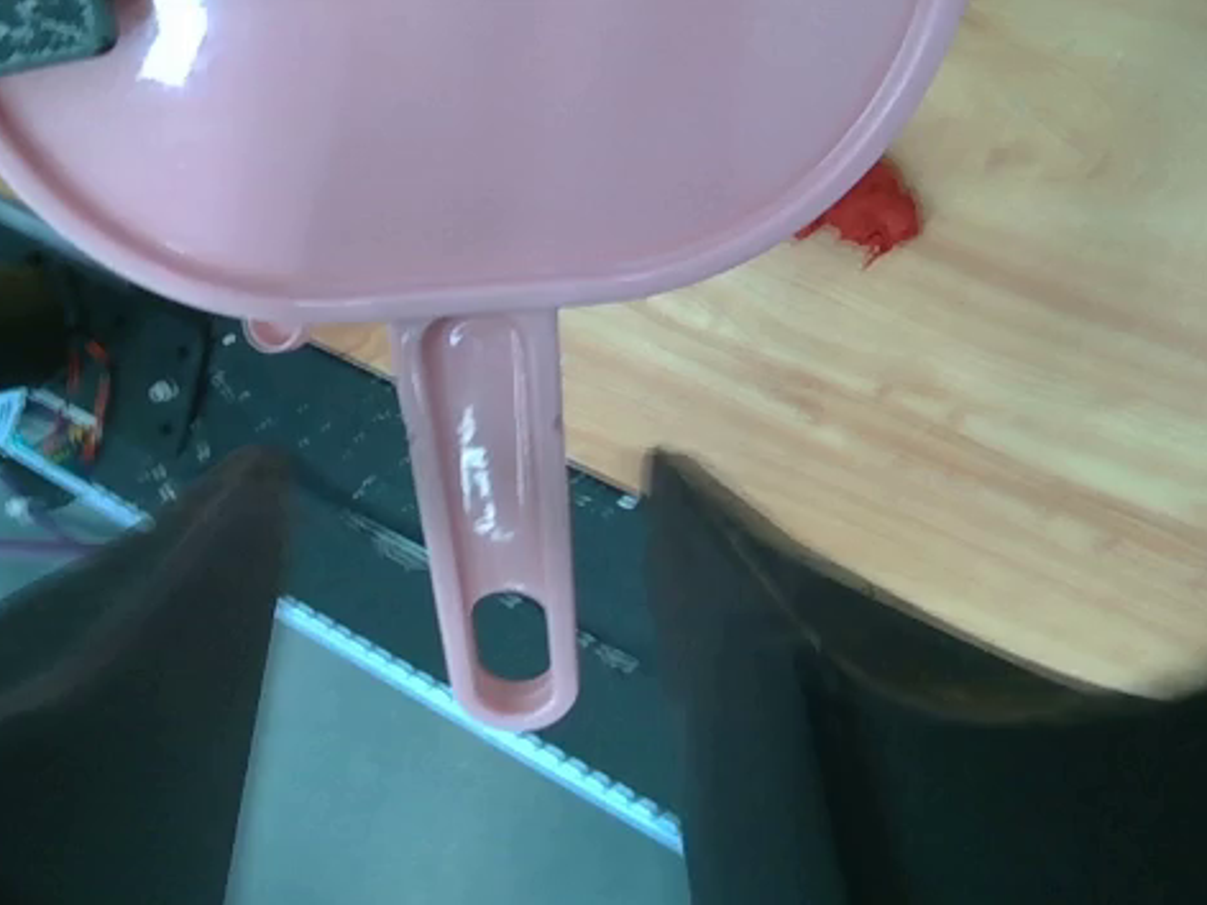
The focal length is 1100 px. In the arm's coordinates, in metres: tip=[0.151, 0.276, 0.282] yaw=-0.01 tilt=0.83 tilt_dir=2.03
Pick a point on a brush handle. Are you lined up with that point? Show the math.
Brush handle: at (494, 522)
Spot straight below the gripper: (433, 461)
Offset right in the image: about 0.005 m
Offset up in the image: about -0.011 m
Image right, in the arm's axes = (cos(yaw), sin(yaw)) = (cos(-0.01), sin(-0.01)) = (1.000, -0.010)
Image up, in the arm's axes = (-sin(yaw), cos(yaw)) = (0.010, 1.000)
Move = offset right * image right + offset up * image up = 0.005 * (1.000, -0.010) + (-0.011) * (0.010, 1.000) = (0.005, -0.011) m
New position = tip + move = (0.151, 0.276) + (0.005, -0.011) = (0.156, 0.265) m
Length of the move = sqrt(0.005^2 + (-0.011)^2) = 0.012 m
Lined up (within 0.02 m)? 0.012 < 0.02, so yes
